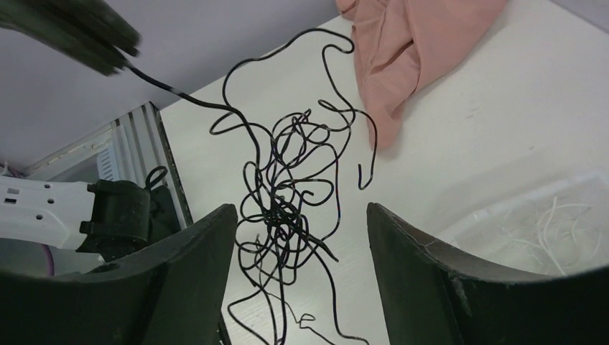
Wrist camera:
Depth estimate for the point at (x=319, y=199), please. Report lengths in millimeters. 452
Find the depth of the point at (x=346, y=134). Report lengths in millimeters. 493
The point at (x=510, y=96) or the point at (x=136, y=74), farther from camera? point at (x=136, y=74)
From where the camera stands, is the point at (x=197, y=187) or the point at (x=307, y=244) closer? point at (x=307, y=244)
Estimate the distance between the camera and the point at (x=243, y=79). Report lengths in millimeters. 600
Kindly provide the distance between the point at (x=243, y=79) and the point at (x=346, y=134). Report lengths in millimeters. 245
